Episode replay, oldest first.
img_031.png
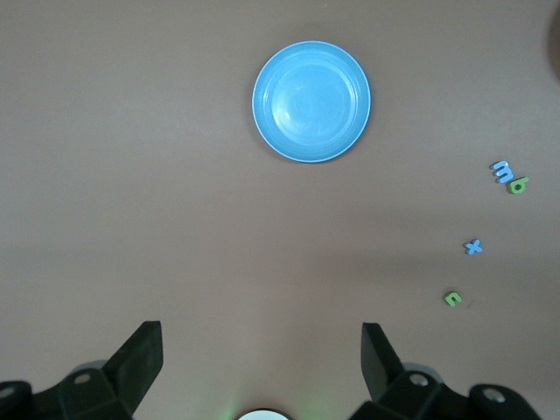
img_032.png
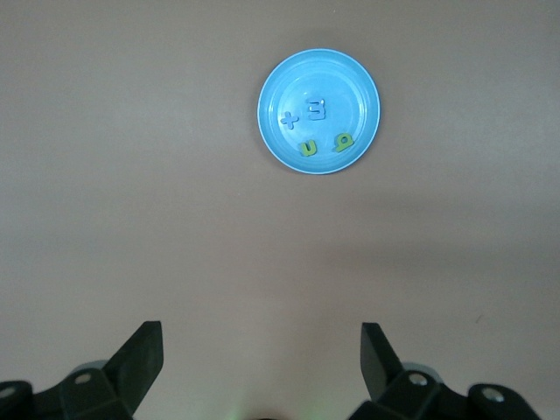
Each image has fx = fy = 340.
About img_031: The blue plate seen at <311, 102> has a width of 19.9 centimetres.
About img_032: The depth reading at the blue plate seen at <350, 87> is 55.8 centimetres.
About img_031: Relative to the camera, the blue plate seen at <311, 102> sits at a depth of 58.8 centimetres.
